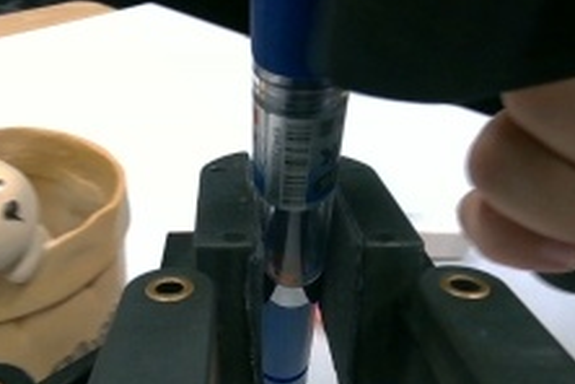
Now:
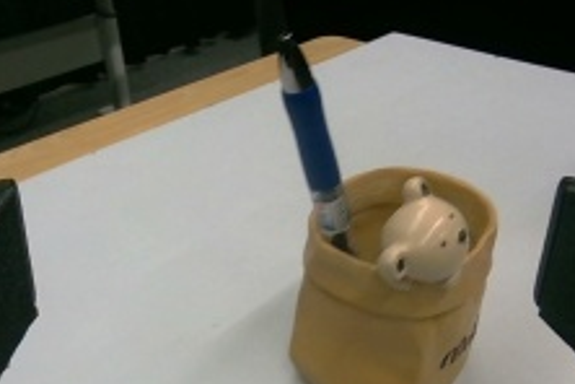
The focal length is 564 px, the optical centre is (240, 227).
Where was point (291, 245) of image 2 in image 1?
out of view
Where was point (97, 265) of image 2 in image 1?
out of view
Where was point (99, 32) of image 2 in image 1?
out of view
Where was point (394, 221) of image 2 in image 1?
out of view
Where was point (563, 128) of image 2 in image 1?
hidden
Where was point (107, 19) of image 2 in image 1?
out of view
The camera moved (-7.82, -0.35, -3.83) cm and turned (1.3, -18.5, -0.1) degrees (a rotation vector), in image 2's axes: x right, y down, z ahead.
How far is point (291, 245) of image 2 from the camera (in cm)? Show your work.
Match in image 1: out of view, so can't triangulate
Depth by eye ≈ 33.4 cm
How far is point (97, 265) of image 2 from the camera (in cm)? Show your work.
Match in image 1: out of view, so can't triangulate
Depth by eye ≈ 32.7 cm
